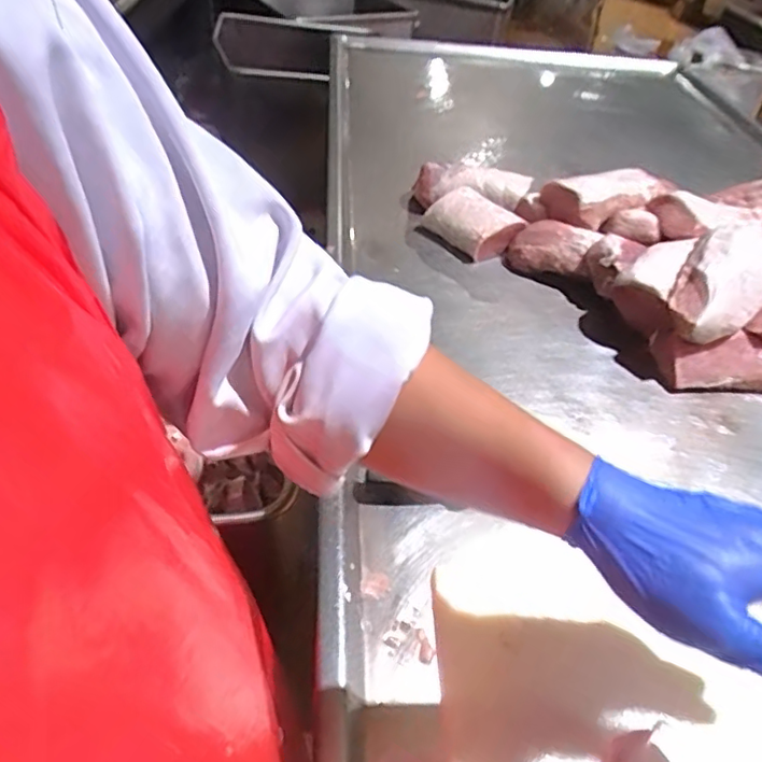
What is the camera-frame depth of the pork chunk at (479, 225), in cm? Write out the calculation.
Edges: (434, 202), (504, 250)
Actual size parallel to the image plane ≈ 14.9 cm
Size in pixels = √((504 - 434)² + (250 - 202)²) = 85 px
Focal length ≈ 620 px
Distance from the camera = focal length × actual size / size in pixels = 620 × 14.9 / 85 = 108.7 cm
